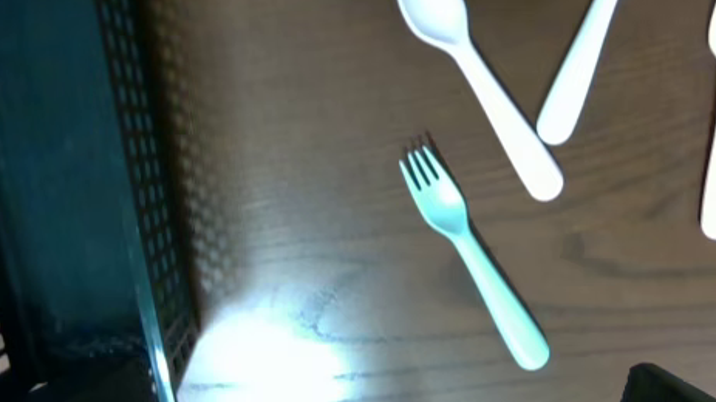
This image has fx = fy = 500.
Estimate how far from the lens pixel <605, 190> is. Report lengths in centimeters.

29.9 centimetres

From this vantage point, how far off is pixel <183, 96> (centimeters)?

29.0 centimetres

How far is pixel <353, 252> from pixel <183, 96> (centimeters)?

13.3 centimetres

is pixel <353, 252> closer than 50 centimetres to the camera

yes

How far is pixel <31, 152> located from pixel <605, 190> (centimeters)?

33.6 centimetres

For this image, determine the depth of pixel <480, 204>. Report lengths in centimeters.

30.0 centimetres

